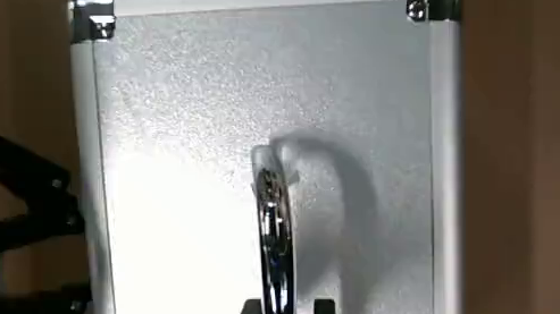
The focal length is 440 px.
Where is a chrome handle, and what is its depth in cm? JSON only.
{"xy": [272, 188], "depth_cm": 14.8}
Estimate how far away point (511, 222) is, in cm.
32.2
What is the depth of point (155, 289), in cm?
18.4
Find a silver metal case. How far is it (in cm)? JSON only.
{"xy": [332, 67], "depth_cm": 17.2}
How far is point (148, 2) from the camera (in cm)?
17.2
